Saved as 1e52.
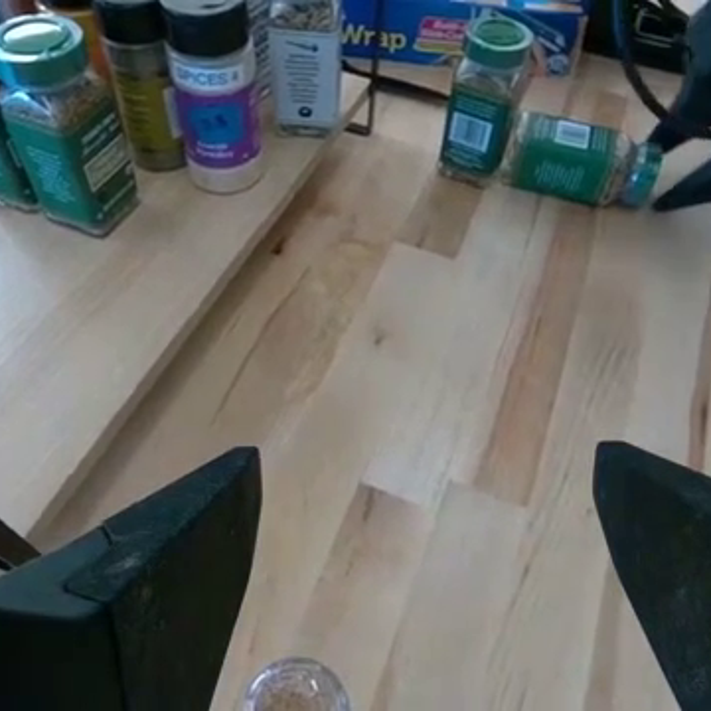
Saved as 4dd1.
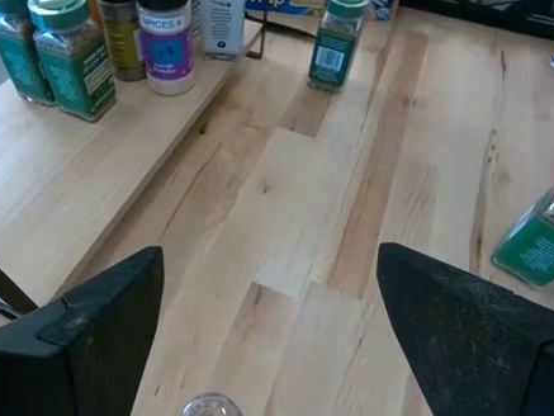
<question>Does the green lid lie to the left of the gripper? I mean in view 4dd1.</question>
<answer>yes</answer>
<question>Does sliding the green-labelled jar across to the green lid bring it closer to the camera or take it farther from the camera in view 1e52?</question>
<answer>closer</answer>
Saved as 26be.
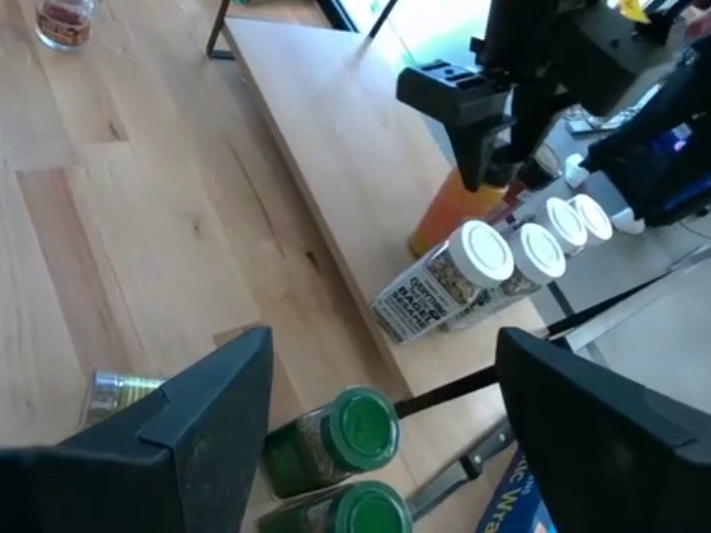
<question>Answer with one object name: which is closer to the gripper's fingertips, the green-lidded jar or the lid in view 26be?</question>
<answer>the green-lidded jar</answer>
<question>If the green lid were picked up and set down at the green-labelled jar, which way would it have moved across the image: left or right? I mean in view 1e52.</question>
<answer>right</answer>
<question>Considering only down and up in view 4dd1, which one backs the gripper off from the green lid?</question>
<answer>down</answer>
